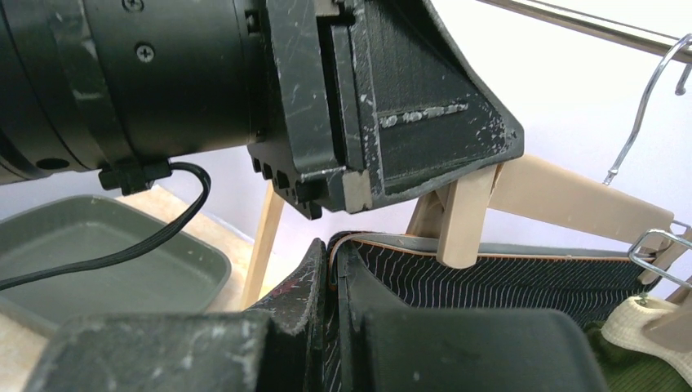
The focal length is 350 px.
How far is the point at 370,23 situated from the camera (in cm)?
10.0

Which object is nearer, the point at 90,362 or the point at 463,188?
the point at 90,362

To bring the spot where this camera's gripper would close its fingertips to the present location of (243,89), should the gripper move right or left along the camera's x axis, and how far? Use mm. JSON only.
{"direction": "left", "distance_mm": 23}

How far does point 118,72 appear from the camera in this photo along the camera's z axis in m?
0.077

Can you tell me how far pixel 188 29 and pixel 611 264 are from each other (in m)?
0.285

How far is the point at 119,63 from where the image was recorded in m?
0.076

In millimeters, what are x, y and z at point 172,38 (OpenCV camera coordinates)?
(-39, -36, 79)

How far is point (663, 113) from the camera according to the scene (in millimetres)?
448

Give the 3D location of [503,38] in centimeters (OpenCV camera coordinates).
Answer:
(22.1, -22.5, 49.4)

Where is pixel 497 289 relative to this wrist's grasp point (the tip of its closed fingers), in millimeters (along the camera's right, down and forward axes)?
(93, 33, 58)

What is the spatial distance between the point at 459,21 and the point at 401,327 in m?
0.566

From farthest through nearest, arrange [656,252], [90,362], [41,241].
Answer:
[41,241], [656,252], [90,362]

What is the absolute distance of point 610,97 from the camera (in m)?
0.465

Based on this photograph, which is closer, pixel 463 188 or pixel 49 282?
pixel 463 188

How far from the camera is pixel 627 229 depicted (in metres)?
0.222

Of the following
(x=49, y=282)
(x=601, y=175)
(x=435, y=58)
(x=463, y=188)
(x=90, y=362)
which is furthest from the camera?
(x=49, y=282)

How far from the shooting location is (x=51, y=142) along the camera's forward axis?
80 millimetres

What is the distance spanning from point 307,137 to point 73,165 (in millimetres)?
61

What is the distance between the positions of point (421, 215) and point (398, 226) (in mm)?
488

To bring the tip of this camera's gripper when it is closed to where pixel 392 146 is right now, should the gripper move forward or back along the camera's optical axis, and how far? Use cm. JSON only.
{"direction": "back", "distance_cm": 3.7}

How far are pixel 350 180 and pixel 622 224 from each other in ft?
0.698

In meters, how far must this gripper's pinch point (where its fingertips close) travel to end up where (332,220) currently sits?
0.553

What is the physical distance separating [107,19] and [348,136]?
59mm

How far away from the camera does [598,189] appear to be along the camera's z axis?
0.634ft

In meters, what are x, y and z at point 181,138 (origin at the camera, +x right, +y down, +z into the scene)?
(-0.044, -0.016, 0.094)

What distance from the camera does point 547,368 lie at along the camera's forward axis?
0.102 feet

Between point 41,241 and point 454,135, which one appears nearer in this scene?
point 454,135
